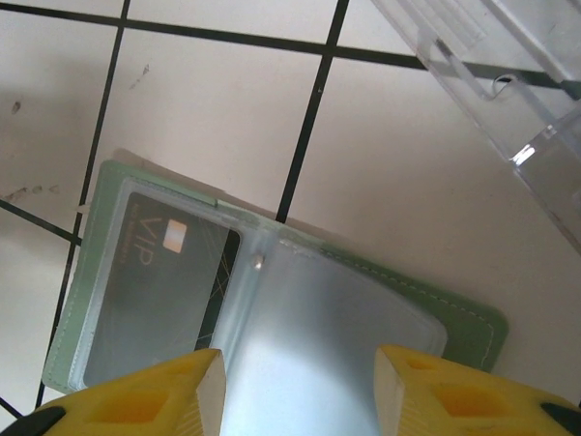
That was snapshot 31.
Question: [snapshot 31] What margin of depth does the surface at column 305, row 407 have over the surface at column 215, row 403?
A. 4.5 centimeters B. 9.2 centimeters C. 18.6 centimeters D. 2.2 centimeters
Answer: A

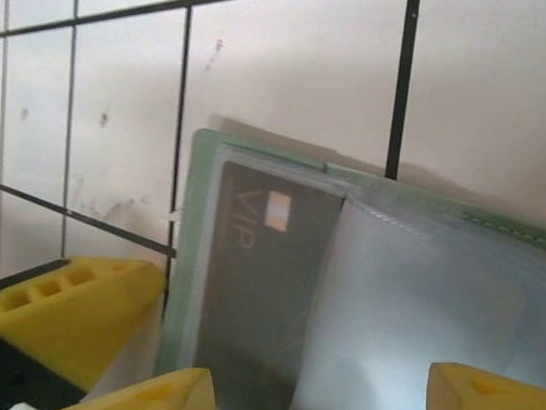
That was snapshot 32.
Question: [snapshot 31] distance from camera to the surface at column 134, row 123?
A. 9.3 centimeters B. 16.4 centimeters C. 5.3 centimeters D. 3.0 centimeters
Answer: B

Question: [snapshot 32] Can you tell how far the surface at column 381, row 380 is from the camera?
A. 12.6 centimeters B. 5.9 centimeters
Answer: A

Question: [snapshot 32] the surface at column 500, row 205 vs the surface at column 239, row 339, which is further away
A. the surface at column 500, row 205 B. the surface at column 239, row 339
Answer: B

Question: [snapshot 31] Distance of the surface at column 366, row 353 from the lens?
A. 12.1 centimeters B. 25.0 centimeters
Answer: A

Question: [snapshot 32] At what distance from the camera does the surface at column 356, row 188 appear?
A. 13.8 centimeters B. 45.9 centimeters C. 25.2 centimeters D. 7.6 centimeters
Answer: A

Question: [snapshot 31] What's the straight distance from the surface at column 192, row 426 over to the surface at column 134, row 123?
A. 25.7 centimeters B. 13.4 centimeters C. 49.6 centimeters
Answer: B

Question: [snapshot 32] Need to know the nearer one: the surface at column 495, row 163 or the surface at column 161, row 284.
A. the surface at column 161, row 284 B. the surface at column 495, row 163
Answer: B

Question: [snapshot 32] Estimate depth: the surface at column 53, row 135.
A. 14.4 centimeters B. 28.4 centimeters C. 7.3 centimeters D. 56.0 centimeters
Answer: B

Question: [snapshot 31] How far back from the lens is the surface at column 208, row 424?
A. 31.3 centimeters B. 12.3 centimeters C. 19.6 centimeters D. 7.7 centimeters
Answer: D

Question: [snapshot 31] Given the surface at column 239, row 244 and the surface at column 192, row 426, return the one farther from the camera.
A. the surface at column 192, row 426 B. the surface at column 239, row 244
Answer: B

